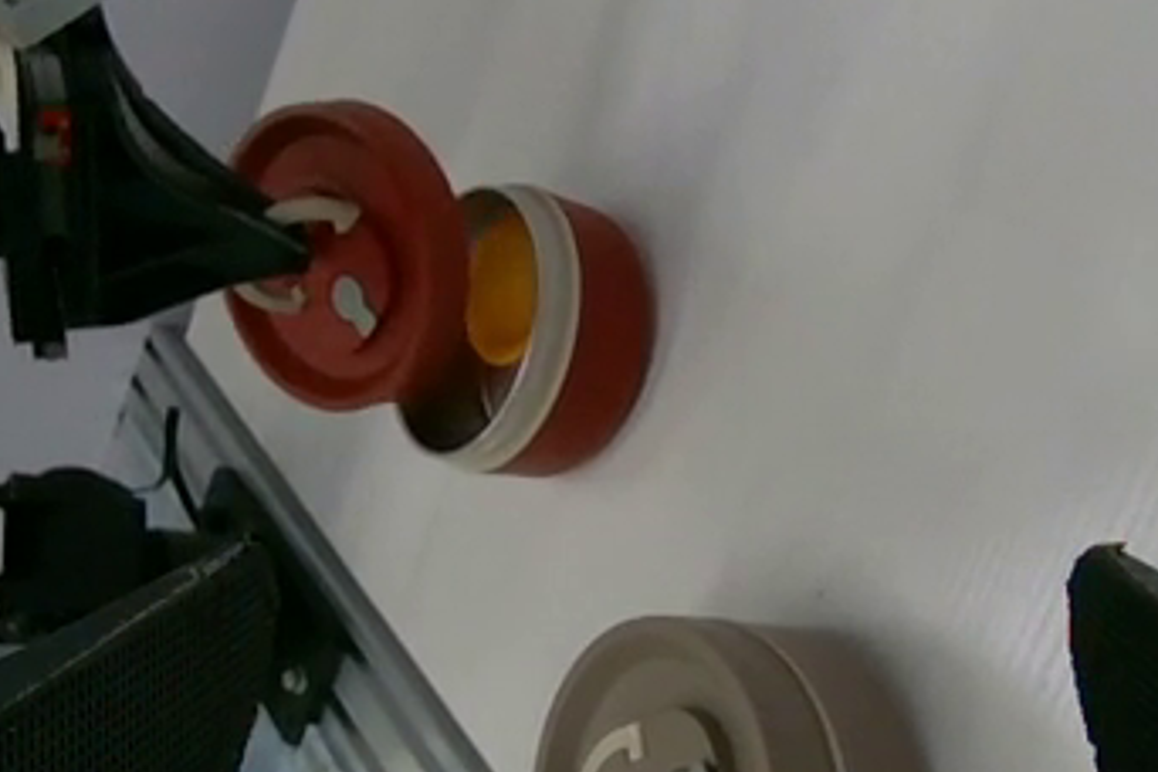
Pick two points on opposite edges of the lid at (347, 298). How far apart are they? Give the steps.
Physical span ≈ 11.0 cm
Edge pixels: (347, 103), (347, 408)
Span in pixels = 408 - 103 = 305 px
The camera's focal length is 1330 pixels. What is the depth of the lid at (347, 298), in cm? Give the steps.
Depth = focal length · physical span / span in pixels = 1330 · 11.0 / 305 = 48.0 cm
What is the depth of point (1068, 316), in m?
0.376
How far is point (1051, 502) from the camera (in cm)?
37.0
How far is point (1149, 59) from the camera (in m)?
0.369
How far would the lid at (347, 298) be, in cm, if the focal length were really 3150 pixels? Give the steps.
Depth = focal length · physical span / span in pixels = 3150 · 11.0 / 305 = 113.6 cm
